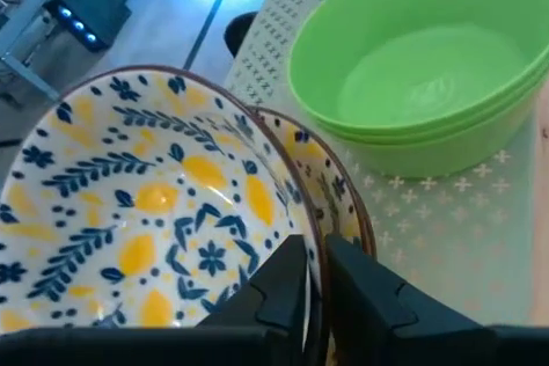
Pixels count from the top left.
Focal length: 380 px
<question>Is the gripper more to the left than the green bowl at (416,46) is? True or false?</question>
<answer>true</answer>
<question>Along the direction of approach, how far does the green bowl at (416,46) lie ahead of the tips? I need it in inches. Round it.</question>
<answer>about 5 in</answer>
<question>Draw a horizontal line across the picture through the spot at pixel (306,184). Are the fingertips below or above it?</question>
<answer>below</answer>
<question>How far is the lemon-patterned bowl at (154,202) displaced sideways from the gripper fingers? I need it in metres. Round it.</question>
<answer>left: 0.07 m</answer>
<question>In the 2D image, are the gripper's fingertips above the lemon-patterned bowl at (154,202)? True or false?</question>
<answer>false</answer>
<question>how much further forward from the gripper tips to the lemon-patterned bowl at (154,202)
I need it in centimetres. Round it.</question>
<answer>about 6 cm</answer>
